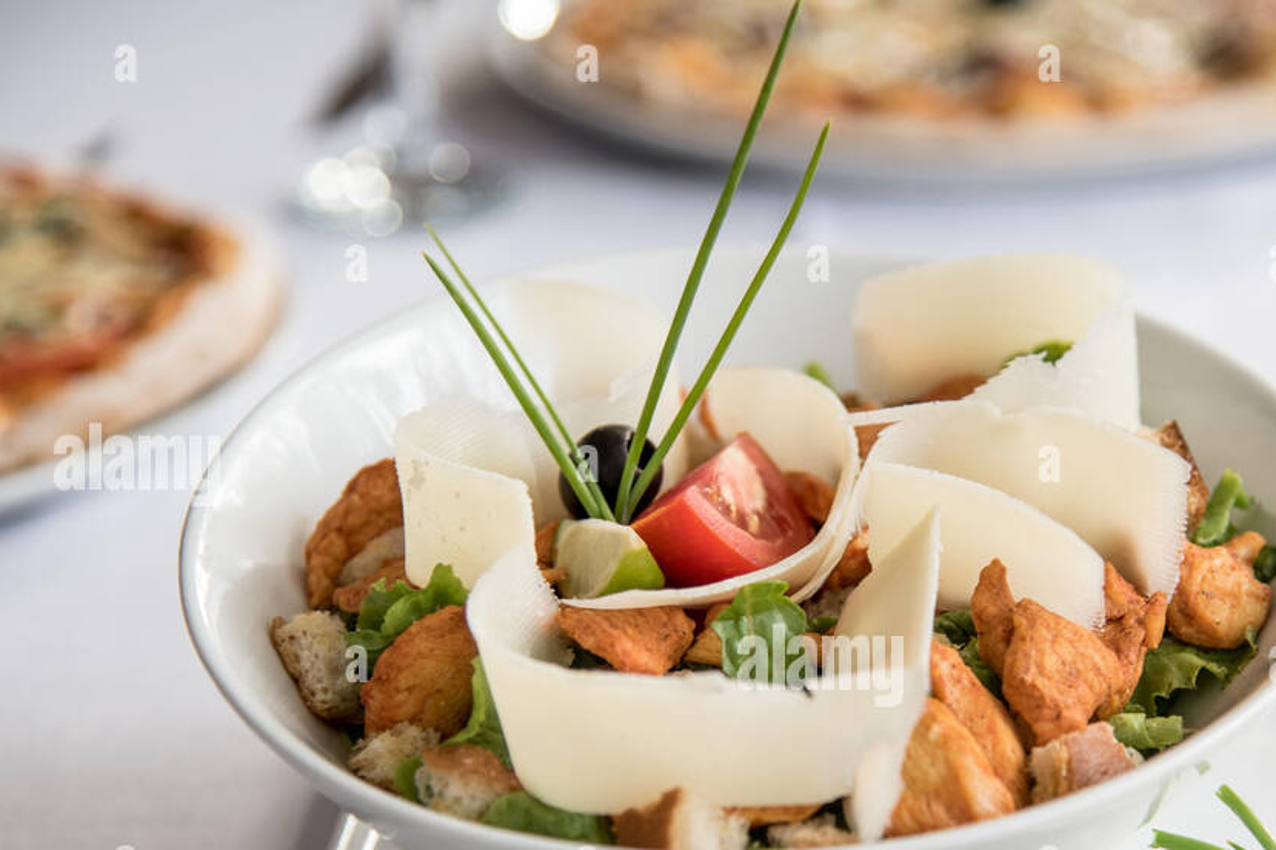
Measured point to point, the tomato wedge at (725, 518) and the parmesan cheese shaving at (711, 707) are 80 millimeters apart.
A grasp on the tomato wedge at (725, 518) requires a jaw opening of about 30 millimeters.
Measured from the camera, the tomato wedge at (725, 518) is 547 millimeters away.
